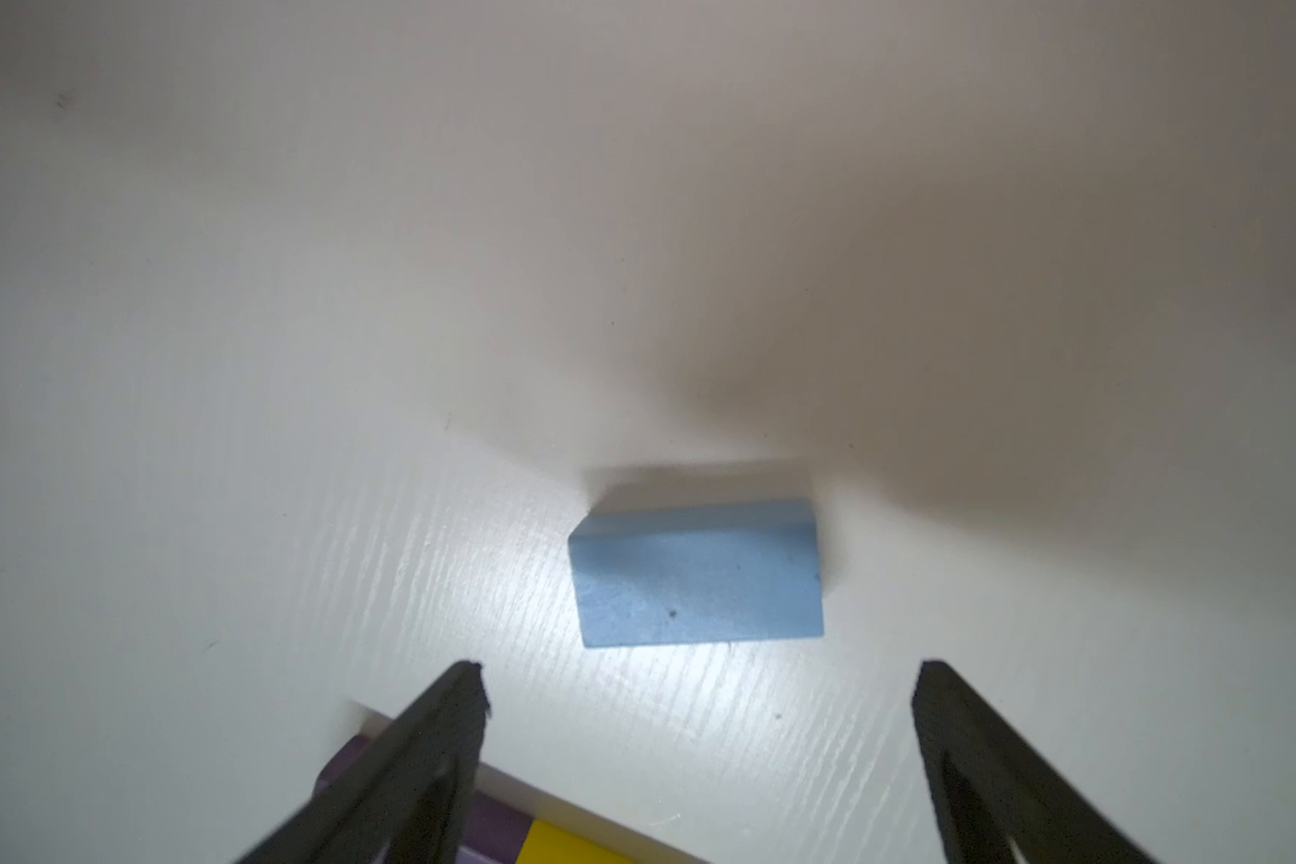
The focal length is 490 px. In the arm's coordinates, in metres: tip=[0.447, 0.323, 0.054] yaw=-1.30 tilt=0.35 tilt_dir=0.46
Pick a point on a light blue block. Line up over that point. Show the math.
Light blue block: pixel (699, 578)
Going straight down, the gripper lands at: (701, 622)
Gap right in the picture ≈ 0.000 m
Gap up in the picture ≈ 0.010 m
Picture right, in the arm's axes = (cos(yaw), sin(yaw)) = (cos(-1.30), sin(-1.30)) = (0.267, -0.964)
Picture up, in the arm's axes = (-sin(yaw), cos(yaw)) = (0.964, 0.267)
Move = gap right × picture right + gap up × picture up = 0.000 × (0.267, -0.964) + 0.010 × (0.964, 0.267) = (0.010, 0.003) m
New position = tip + move = (0.447, 0.323) + (0.010, 0.003) = (0.457, 0.326) m
Distance to move = √(0.010² + 0.003²) = 0.010 m
Lined up before the move (within 0.02 m)? 0.010 < 0.02, so yes
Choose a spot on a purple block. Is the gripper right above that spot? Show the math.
Purple block: pixel (504, 829)
Going straight down, the gripper lands at: (701, 622)
Gap right in the picture ≈ -0.058 m
Gap up in the picture ≈ -0.069 m
Picture right, in the arm's axes = (cos(yaw), sin(yaw)) = (cos(-1.30), sin(-1.30)) = (0.267, -0.964)
Picture up, in the arm's axes = (-sin(yaw), cos(yaw)) = (0.964, 0.267)
Move = gap right × picture right + gap up × picture up = -0.058 × (0.267, -0.964) + (-0.069) × (0.964, 0.267) = (-0.082, 0.037) m
New position = tip + move = (0.447, 0.323) + (-0.082, 0.037) = (0.365, 0.360) m
Distance to move = √((-0.082)² + 0.037²) = 0.090 m
Lined up (within 0.02 m)? 0.090 ≥ 0.02, so no
